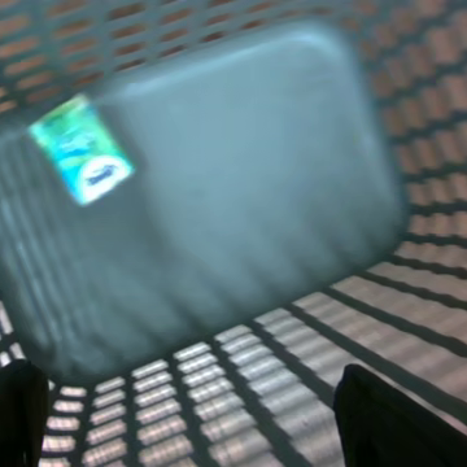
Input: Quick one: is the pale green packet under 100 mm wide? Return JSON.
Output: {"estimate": true}
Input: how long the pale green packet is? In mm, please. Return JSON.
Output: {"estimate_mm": 75}
